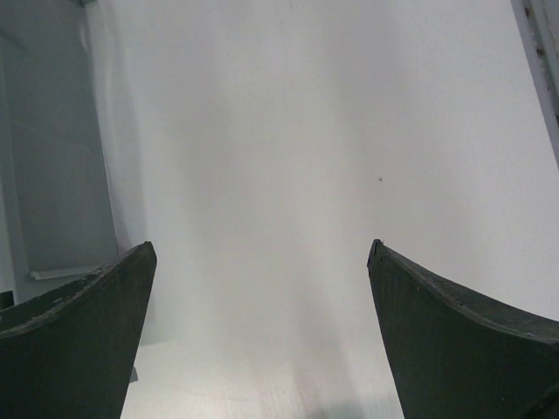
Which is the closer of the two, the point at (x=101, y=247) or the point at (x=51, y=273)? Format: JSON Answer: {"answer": "point at (x=51, y=273)"}
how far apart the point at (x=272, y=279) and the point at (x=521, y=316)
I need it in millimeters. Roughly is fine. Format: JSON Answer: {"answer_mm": 295}
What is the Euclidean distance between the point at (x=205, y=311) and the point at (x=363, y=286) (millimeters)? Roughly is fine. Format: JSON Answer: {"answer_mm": 156}
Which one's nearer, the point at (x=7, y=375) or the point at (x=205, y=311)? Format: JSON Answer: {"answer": "point at (x=7, y=375)"}
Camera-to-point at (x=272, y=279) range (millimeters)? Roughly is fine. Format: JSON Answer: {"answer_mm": 369}
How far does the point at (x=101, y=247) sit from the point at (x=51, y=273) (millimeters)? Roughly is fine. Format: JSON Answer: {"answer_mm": 101}
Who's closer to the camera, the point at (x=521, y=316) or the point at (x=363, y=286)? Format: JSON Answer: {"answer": "point at (x=521, y=316)"}
